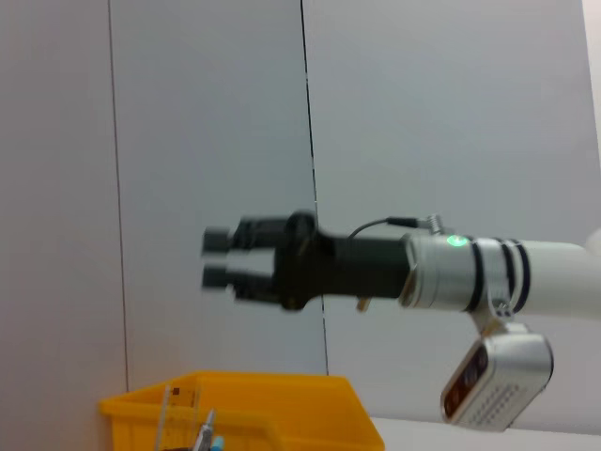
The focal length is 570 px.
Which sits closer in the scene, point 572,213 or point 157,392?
point 157,392

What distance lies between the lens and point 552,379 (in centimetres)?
75.9

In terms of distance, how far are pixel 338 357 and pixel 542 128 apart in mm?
445

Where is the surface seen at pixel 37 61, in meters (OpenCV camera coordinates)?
(-0.224, -0.145, 0.505)

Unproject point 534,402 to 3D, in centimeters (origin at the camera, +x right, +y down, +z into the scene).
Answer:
(31.9, 23.3, 76.6)

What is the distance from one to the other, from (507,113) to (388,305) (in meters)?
0.322

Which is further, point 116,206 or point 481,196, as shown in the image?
point 481,196

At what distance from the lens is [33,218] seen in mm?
485

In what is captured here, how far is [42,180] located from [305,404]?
0.320 m

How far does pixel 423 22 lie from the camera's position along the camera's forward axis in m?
0.850

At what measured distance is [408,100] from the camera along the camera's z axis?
85.6cm

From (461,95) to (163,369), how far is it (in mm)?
551

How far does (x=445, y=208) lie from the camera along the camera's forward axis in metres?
0.827

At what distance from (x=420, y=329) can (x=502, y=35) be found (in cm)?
43.0

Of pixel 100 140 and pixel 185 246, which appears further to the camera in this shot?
pixel 185 246

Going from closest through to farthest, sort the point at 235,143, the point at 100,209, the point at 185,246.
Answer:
1. the point at 100,209
2. the point at 185,246
3. the point at 235,143

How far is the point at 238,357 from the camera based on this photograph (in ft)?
2.345

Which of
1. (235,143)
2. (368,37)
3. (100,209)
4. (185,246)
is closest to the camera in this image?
(100,209)

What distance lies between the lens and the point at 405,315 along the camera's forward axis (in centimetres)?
85.0

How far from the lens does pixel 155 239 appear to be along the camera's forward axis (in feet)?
1.990

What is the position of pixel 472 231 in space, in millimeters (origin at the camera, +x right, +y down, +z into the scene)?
(252, 6, 809)

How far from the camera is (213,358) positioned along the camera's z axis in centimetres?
67.3

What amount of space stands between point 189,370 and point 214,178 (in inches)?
9.07
